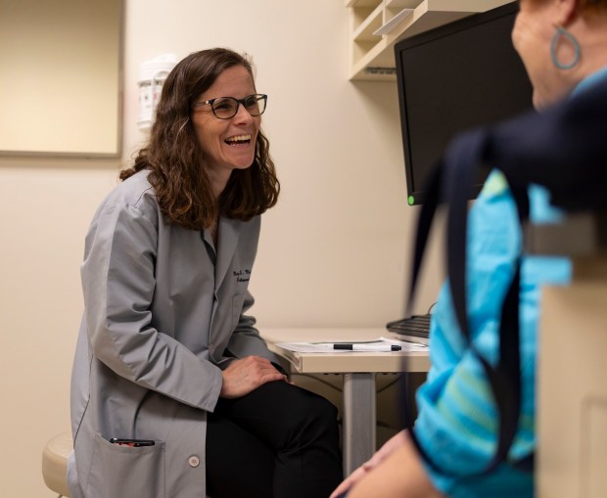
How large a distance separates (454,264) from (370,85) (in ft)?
7.03

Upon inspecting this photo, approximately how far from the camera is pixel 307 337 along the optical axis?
6.93 ft

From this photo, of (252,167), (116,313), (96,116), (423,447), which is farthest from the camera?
(96,116)

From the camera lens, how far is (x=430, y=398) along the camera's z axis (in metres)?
0.64

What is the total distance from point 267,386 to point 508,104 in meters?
0.83

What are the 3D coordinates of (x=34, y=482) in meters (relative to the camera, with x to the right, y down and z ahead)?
(-0.82, 0.71, 2.41)

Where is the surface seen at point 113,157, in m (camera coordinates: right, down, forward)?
(-0.58, -0.28, 2.41)

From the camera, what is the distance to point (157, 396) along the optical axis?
168 cm

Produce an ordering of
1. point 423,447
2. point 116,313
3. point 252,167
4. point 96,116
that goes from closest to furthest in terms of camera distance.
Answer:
point 423,447 < point 116,313 < point 252,167 < point 96,116

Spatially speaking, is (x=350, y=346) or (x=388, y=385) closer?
(x=350, y=346)

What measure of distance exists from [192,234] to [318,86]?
3.05 ft

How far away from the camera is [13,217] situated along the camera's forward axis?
2391mm

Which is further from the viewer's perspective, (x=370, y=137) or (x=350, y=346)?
(x=370, y=137)

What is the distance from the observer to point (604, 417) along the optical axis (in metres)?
0.42

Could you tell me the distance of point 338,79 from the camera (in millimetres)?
2518

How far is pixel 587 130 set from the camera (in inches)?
16.3

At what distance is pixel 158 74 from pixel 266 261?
0.65m

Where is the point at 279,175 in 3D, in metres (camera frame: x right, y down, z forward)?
(-0.07, -0.23, 2.48)

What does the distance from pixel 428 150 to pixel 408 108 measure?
0.43 feet

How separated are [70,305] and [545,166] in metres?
2.15

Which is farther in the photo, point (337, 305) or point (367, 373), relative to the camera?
point (337, 305)

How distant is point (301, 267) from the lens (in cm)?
250

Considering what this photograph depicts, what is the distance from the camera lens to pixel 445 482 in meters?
0.61
